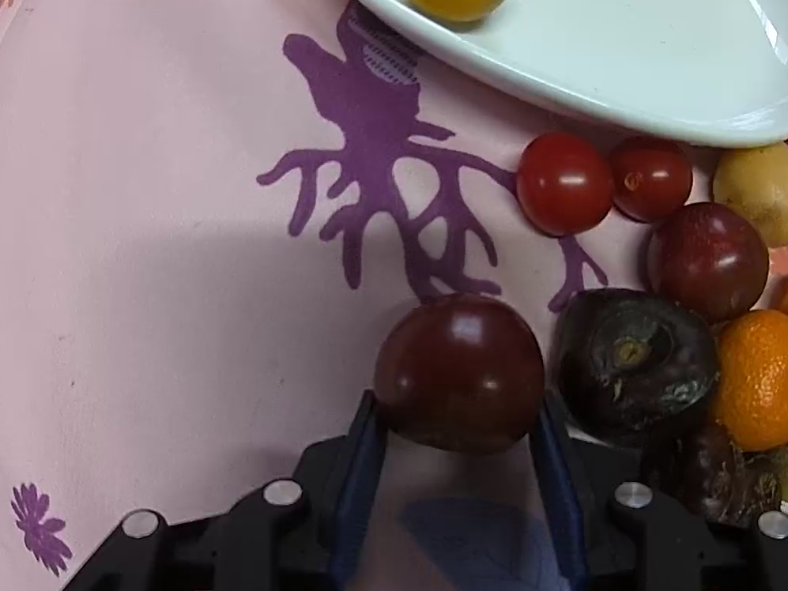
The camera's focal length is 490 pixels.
If a cloth were dragged sideways across the view toward the right, which would be the final one it met, the dark red tomato at (460, 382) or the dark wrinkled fruit at (633, 367)? The dark wrinkled fruit.
When adding a border on one side to centre the pink patterned cloth at (100, 212), which side gets the border, left or right? Left.
